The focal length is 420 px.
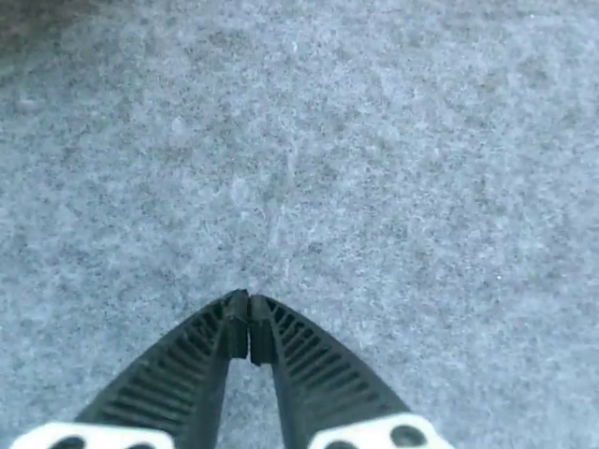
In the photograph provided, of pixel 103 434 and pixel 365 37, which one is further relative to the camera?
pixel 365 37

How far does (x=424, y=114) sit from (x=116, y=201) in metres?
0.11

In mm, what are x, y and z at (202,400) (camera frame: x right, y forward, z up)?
(-20, 95, -41)

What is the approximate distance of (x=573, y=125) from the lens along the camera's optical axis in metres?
0.14

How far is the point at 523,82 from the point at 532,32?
0.063 feet

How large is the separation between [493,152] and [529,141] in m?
0.01

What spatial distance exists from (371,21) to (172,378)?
0.13m

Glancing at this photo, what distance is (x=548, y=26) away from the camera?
150 mm

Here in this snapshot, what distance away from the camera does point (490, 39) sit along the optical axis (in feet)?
0.49

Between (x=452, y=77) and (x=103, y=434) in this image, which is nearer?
(x=103, y=434)

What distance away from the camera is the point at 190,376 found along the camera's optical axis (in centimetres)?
10.1

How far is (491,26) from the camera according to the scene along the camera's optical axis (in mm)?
151

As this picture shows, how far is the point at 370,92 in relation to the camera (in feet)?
0.49

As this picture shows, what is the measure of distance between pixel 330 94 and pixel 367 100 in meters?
0.01

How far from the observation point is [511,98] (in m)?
0.15

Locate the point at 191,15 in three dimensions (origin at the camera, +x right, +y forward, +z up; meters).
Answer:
(-0.036, 0.154, 0.073)

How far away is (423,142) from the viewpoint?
0.15m

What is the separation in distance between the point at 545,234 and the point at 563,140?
33 millimetres

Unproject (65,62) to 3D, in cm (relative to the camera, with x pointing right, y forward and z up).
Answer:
(-8.0, 15.3, 5.6)

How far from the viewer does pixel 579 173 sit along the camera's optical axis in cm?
14.3
